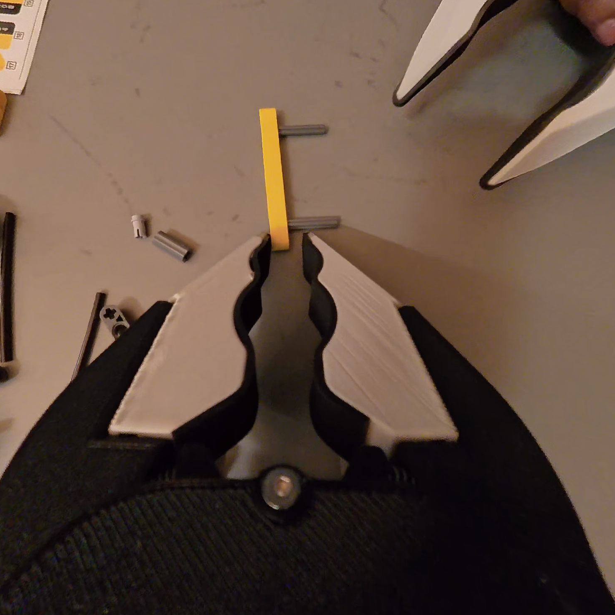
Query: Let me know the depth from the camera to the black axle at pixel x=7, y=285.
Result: approximately 13.5 centimeters
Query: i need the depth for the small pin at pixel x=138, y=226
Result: approximately 14.0 centimeters
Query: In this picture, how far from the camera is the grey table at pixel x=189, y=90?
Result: approximately 15.6 centimeters
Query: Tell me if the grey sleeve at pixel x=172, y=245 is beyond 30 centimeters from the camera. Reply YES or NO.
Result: NO
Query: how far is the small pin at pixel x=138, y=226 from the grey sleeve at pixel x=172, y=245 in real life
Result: approximately 1.8 centimeters
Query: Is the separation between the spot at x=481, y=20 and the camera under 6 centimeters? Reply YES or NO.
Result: NO
